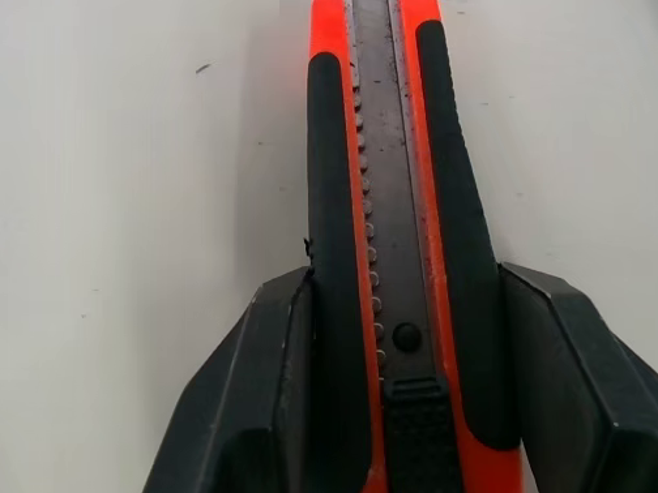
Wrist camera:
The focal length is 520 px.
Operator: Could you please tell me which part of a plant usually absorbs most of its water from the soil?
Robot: The roots usually absorb most of a plant's water from the soil.
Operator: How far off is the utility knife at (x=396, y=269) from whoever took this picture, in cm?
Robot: The camera sees the utility knife at (x=396, y=269) at a depth of 9.4 centimetres.
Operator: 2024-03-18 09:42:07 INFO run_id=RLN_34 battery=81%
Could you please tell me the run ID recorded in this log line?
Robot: The run ID is RLN_34.
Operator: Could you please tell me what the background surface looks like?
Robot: It is a plain, off-white surface with a few small dark specks.
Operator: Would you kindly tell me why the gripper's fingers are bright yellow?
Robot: They're actually black or dark grey.
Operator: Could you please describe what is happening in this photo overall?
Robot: Two dark gripper fingers are on either side of an orange-and-black tool that looks like a utility knife. The tool has a grey metal channel with a notched edge and a black slider. Behind it is a pale surface with a few small specks and marks.
